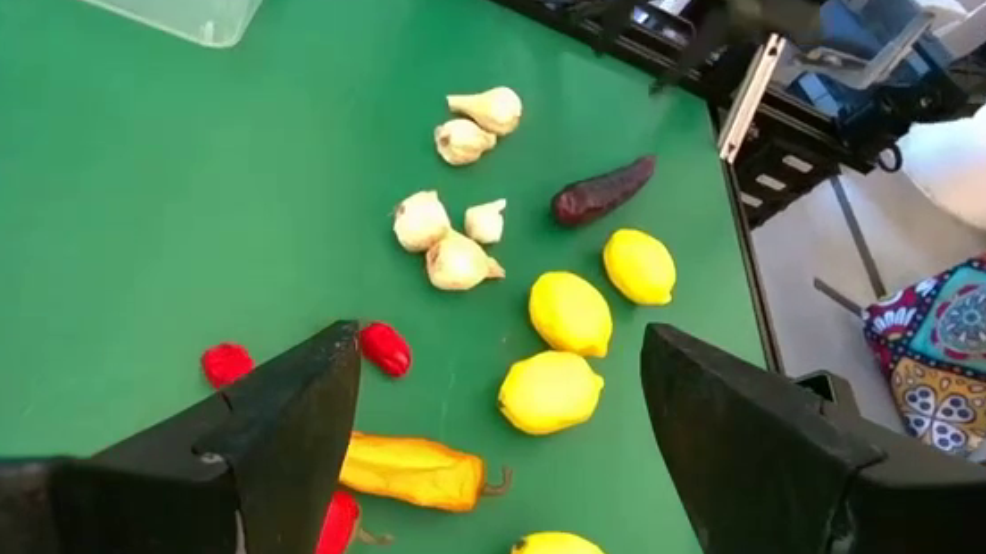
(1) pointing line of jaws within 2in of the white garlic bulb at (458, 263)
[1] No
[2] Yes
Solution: 1
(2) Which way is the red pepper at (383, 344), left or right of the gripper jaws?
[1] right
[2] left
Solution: 2
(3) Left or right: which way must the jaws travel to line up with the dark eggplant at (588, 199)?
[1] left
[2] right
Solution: 2
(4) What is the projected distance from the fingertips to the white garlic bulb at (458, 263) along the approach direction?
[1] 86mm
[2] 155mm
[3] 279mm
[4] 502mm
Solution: 3
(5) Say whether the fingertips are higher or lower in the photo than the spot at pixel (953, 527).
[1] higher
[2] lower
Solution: 1
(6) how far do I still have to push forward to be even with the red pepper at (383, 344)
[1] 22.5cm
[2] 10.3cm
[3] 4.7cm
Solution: 1
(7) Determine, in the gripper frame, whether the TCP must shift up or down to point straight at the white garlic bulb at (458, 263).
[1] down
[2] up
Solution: 1
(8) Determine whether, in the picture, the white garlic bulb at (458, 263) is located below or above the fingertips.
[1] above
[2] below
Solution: 1
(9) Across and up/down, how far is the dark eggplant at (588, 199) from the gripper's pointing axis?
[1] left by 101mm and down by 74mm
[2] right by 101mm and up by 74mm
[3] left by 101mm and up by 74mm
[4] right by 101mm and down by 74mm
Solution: 4
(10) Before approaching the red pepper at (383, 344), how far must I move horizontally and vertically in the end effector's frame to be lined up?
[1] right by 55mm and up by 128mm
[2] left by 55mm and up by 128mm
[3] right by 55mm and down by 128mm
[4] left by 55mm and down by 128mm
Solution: 4
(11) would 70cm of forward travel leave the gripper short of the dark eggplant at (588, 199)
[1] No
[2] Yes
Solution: 1
